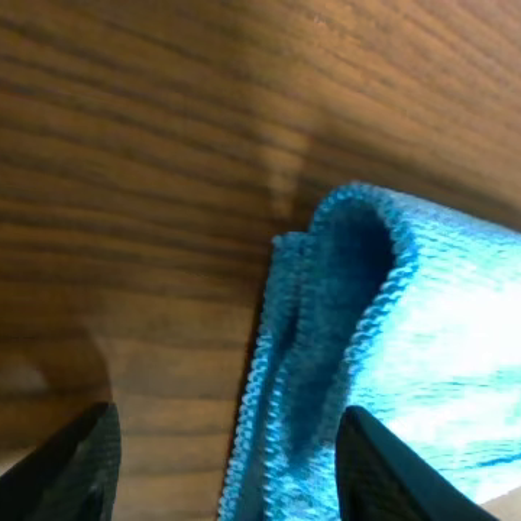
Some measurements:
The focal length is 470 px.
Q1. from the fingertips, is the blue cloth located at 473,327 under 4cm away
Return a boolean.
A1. False

